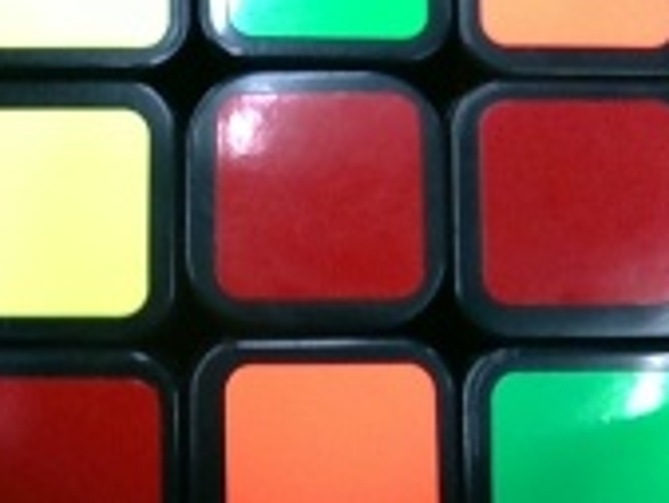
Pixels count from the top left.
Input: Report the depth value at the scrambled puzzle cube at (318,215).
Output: 7.0 cm, roughly.
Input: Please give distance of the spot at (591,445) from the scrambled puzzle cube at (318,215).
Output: 2.8 cm or so.
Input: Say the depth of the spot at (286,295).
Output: The spot at (286,295) sits about 6.9 cm away.
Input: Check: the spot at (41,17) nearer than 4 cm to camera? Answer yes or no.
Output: no
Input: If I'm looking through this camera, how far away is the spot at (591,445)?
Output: 7.2 cm or so.
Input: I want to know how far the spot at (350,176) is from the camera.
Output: About 7.1 cm.
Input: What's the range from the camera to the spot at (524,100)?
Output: Roughly 7.3 cm.
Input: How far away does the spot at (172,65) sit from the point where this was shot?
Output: 7.0 cm.
